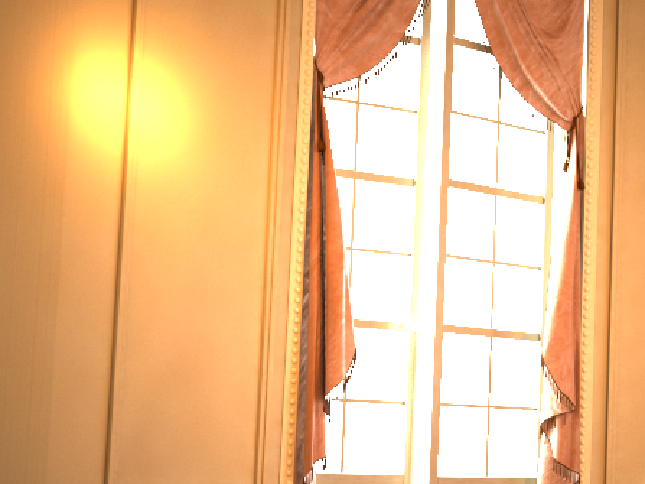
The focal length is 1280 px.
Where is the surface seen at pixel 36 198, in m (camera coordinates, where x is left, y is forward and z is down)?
(0.90, 4.17, -0.13)

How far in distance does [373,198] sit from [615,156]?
110 cm

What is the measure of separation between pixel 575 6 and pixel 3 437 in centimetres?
310

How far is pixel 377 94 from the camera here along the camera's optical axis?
549 centimetres

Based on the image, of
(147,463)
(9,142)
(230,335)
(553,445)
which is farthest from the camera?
(553,445)

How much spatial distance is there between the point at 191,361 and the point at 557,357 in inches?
63.9

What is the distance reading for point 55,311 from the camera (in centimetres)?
420

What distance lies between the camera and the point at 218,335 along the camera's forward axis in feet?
15.5

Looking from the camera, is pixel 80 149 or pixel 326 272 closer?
pixel 80 149

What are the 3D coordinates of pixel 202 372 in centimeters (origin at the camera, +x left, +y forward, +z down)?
(43, 465, 47)

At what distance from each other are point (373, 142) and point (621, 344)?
1387 millimetres

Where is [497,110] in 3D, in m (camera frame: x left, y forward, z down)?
(-0.77, 5.65, -0.58)

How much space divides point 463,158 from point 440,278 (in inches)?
21.5

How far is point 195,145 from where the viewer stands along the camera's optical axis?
4711mm

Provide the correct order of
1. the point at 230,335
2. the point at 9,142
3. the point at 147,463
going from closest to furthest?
the point at 9,142 → the point at 147,463 → the point at 230,335

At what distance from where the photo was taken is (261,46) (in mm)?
4948

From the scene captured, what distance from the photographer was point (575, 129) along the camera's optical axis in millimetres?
5585

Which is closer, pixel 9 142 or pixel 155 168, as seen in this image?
pixel 9 142

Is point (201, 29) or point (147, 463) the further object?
point (201, 29)

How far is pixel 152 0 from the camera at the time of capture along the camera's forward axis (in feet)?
15.1

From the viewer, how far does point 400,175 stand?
18.0 ft

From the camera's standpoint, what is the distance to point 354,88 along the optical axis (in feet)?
17.9

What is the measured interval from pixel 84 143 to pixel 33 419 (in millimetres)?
925
